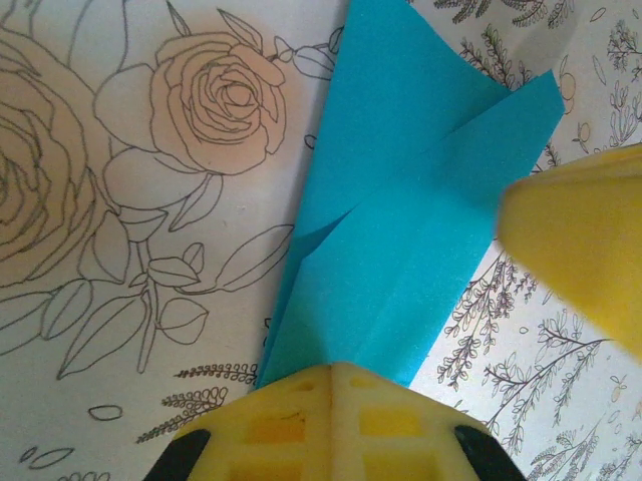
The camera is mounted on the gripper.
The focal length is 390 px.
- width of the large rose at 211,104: 1.2 inches.
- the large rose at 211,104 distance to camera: 2.9 inches.
